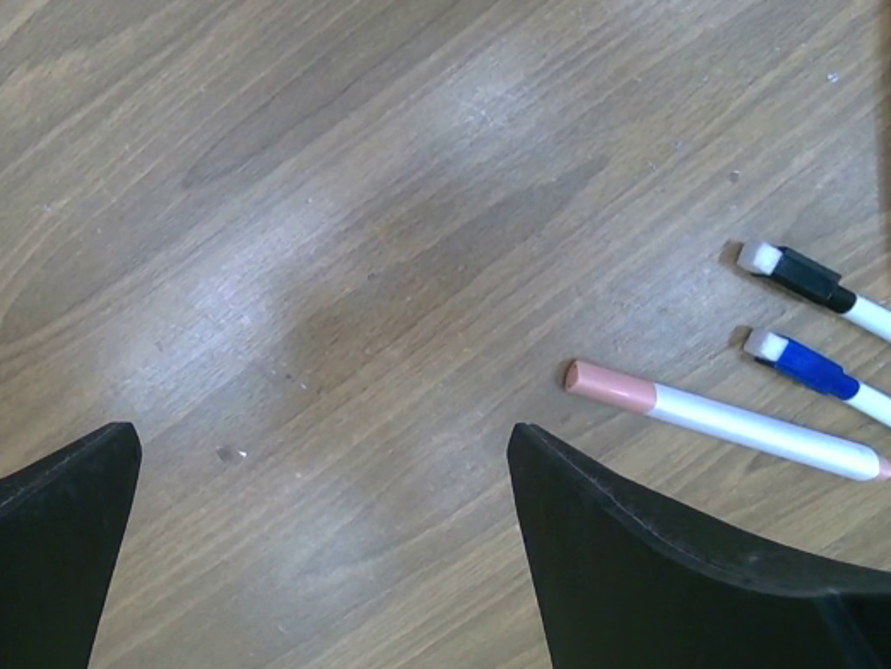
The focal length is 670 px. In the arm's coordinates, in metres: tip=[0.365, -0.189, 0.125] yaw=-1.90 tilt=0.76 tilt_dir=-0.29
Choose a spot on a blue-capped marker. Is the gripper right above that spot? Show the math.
Blue-capped marker: pixel (777, 351)
Going straight down, the gripper lands at: (343, 372)
Error right in the picture ≈ 0.154 m
Error up in the picture ≈ 0.009 m
Picture right, in the arm's axes = (cos(yaw), sin(yaw)) = (cos(-1.90), sin(-1.90)) = (-0.323, -0.946)
Picture up, in the arm's axes = (-sin(yaw), cos(yaw)) = (0.946, -0.323)
Move = error right * picture right + error up * picture up = 0.154 * (-0.323, -0.946) + 0.009 * (0.946, -0.323) = (-0.041, -0.149) m
New position = tip + move = (0.365, -0.189) + (-0.041, -0.149) = (0.324, -0.338) m
Length of the move = sqrt((-0.041)^2 + (-0.149)^2) = 0.155 m
Lined up (within 0.02 m)? 0.155 >= 0.02, so no
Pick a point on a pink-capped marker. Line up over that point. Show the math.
Pink-capped marker: pixel (708, 416)
Going straight down, the gripper lands at: (343, 372)
Error right in the picture ≈ 0.135 m
Error up in the picture ≈ -0.015 m
Picture right, in the arm's axes = (cos(yaw), sin(yaw)) = (cos(-1.90), sin(-1.90)) = (-0.323, -0.946)
Picture up, in the arm's axes = (-sin(yaw), cos(yaw)) = (0.946, -0.323)
Move = error right * picture right + error up * picture up = 0.135 * (-0.323, -0.946) + (-0.015) * (0.946, -0.323) = (-0.058, -0.123) m
New position = tip + move = (0.365, -0.189) + (-0.058, -0.123) = (0.307, -0.312) m
Length of the move = sqrt((-0.058)^2 + (-0.123)^2) = 0.136 m
Lined up already (within 0.02 m)? 0.136 >= 0.02, so no
